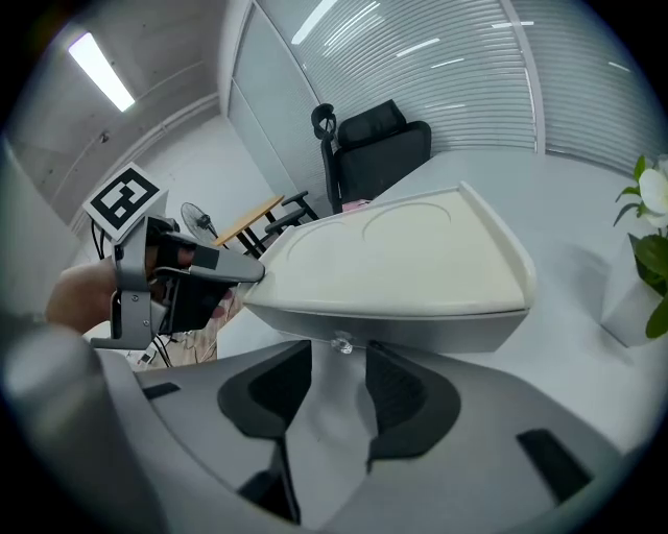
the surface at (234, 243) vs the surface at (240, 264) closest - The surface at (240, 264)
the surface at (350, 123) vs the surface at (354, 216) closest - The surface at (354, 216)
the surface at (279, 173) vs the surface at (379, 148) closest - The surface at (379, 148)
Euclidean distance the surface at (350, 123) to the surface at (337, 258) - 0.884 m
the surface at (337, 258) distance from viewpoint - 0.140 m
